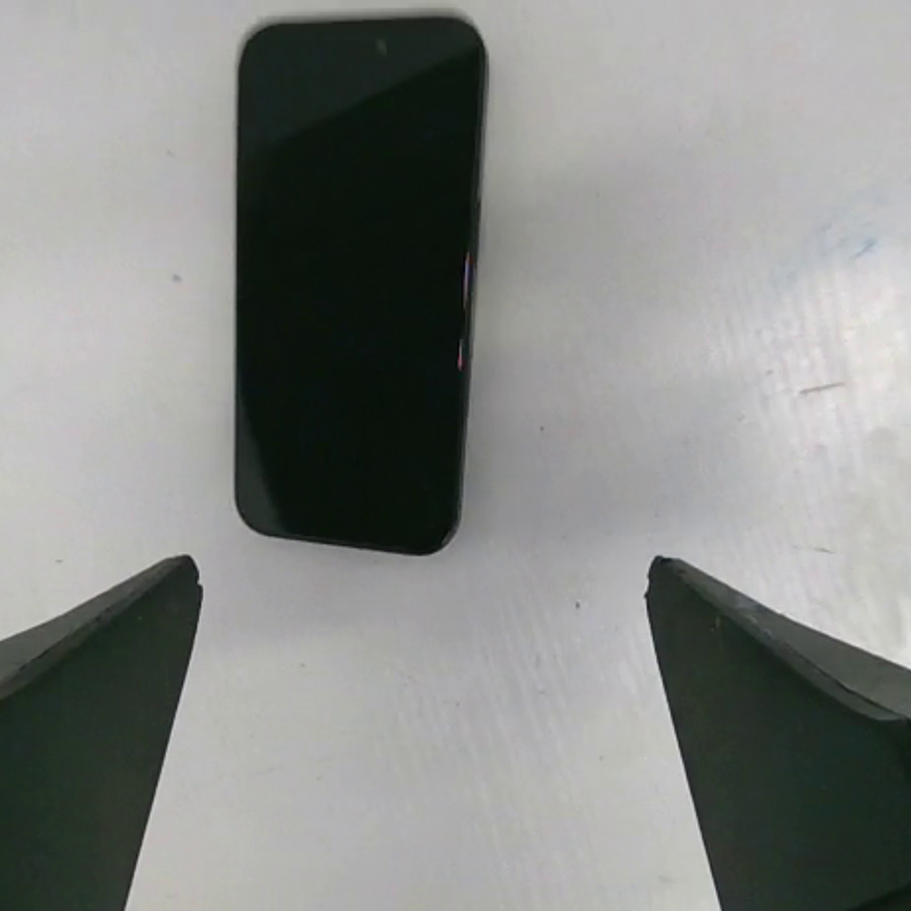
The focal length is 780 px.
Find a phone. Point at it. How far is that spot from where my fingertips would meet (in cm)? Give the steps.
Where the fingertips would meet: pixel (422, 574), depth ~ 14.9 cm
Phone: pixel (357, 109), depth ~ 21.4 cm
Ahead = object depth - fingertip depth = 21.4 - 14.9 = 6.5 cm
Right of the fingertips ~ -1.9 cm
Down from the fingertips ~ -12.2 cm
Straight-line distance = sqrt(ahead**2 + right**2 + down**2) = sqrt(6.5**2 + (-1.9)**2 + (-12.2)**2) = 14.0 cm
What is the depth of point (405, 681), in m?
0.245
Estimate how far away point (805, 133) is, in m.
0.193
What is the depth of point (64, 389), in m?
0.259
